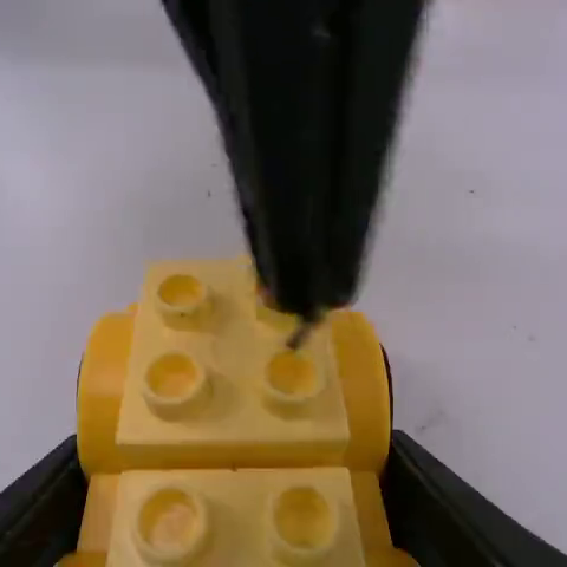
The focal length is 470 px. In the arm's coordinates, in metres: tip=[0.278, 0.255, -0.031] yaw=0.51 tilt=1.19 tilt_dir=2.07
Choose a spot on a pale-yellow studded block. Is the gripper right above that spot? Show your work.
Pale-yellow studded block: at (246, 516)
Where the gripper would land: (242, 458)
Error right in the picture ≈ 0.000 m
Error up in the picture ≈ -0.019 m
Picture right, in the arm's axes = (cos(yaw), sin(yaw)) = (cos(0.51), sin(0.51)) = (0.873, 0.488)
Picture up, in the arm's axes = (-sin(yaw), cos(yaw)) = (-0.488, 0.873)
Move = error right × picture right + error up × picture up = 0.000 × (0.873, 0.488) + (-0.019) × (-0.488, 0.873) = (0.009, -0.017) m
Target = tip + move = (0.278, 0.255) + (0.009, -0.017) = (0.287, 0.238) m
Distance to move = √(0.009² + (-0.017)²) = 0.019 m
Lined up (within 0.02 m)? 0.019 < 0.02, so yes
